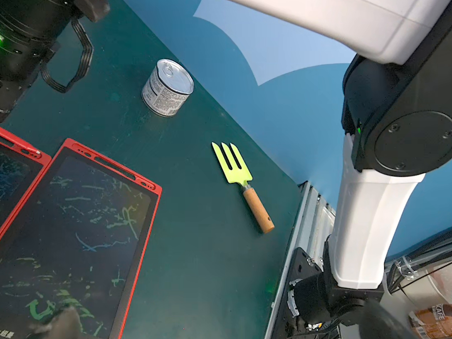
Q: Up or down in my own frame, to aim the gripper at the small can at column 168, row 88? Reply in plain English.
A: In gripper coordinates, pointing straight at the small can at column 168, row 88 requires the gripper to move down.
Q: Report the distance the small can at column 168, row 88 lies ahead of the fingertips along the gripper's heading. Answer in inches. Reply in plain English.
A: About 15.1 in.
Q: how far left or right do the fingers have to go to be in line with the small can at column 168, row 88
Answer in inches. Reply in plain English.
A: Roughly 3.3 in to the left for the small can at column 168, row 88.
